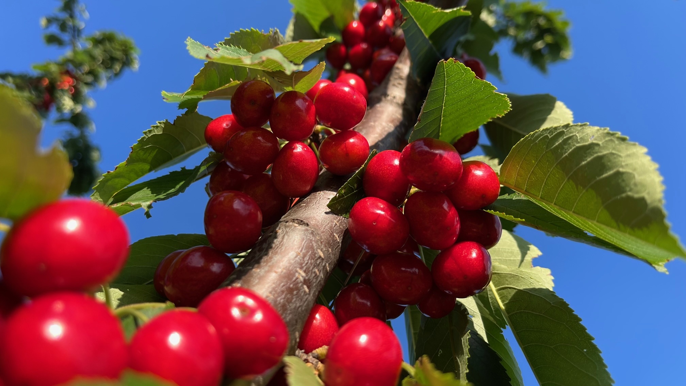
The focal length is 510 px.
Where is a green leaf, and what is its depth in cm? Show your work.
Location: (155, 153)
Edges: (91, 196), (208, 117)
Span in the image = sqrt((208 - 91)**2 + (196 - 117)**2) = 141 px
Physical span ~ 5.9 cm
Distance from the camera = focal length * physical span / span in the image = 510 * 5.9 / 141 = 21.3 cm
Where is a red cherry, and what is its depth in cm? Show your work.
Location: (245, 330)
Edges: (220, 289), (269, 368)
Span in the image = sqrt((269 - 220)**2 + (368 - 289)**2) = 93 px
Physical span ~ 2.0 cm
Distance from the camera = focal length * physical span / span in the image = 510 * 2.0 / 93 = 11.0 cm
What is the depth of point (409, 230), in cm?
17.3
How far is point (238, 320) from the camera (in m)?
0.110
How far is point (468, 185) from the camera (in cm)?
17.4
